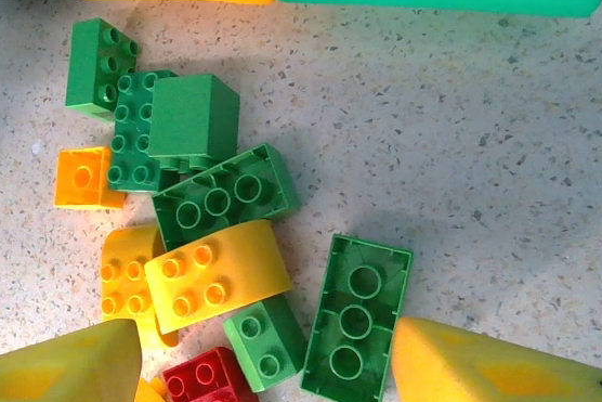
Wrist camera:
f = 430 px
Would it be false to say the yellow curved brick at <230, 270> is to the right of the green brick at <348, 357> from the camera's view?
A) yes B) no
A

If this photo were printed on thin paper and held up to a light, would the green brick at <348, 357> look to the left or right of the yellow curved brick at <230, 270> when seen from the back?
A) right B) left
B

